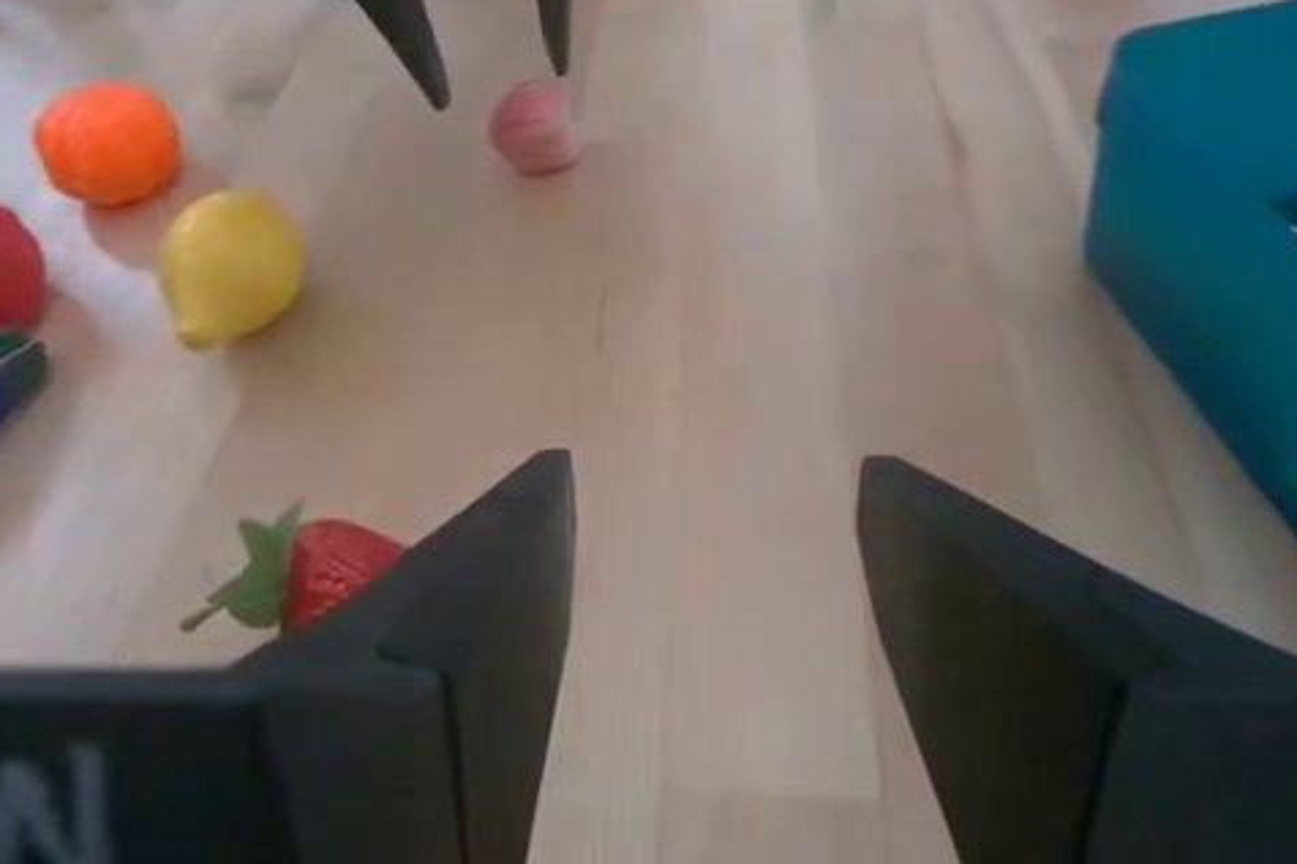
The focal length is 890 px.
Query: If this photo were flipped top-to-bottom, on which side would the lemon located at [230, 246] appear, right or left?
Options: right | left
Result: left
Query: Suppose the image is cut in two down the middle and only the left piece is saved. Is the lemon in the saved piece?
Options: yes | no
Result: yes
